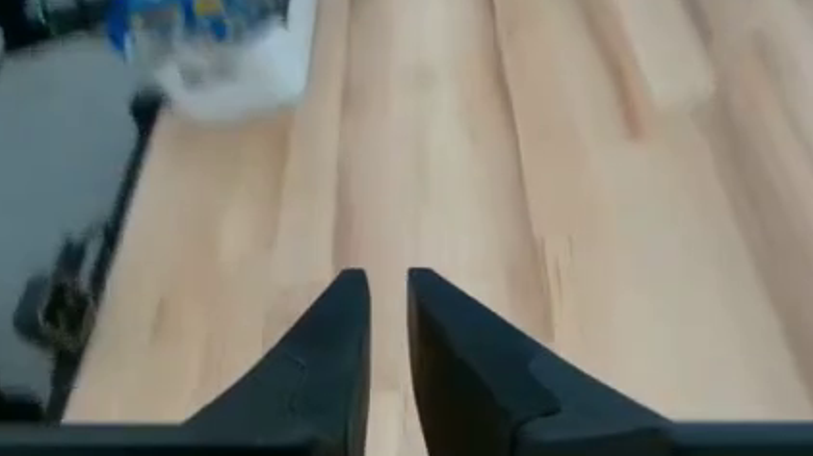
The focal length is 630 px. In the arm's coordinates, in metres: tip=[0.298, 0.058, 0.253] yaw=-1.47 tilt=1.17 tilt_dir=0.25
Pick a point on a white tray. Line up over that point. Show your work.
White tray: at (228, 62)
Going straight down, the gripper lands: below the image
Offset right in the image: about -0.163 m
Offset up in the image: about 0.376 m
Image right, in the arm's axes = (cos(yaw), sin(yaw)) = (cos(-1.47), sin(-1.47)) = (0.101, -0.995)
Image up, in the arm's axes = (-sin(yaw), cos(yaw)) = (0.995, 0.101)
Move = offset right * image right + offset up * image up = -0.163 * (0.101, -0.995) + 0.376 * (0.995, 0.101) = (0.358, 0.200) m
Target = tip + move = (0.298, 0.058) + (0.358, 0.200) = (0.656, 0.258) m
Length of the move = sqrt(0.358^2 + 0.200^2) = 0.410 m
Lined up before moving (within 0.02 m)? 0.410 >= 0.02, so no
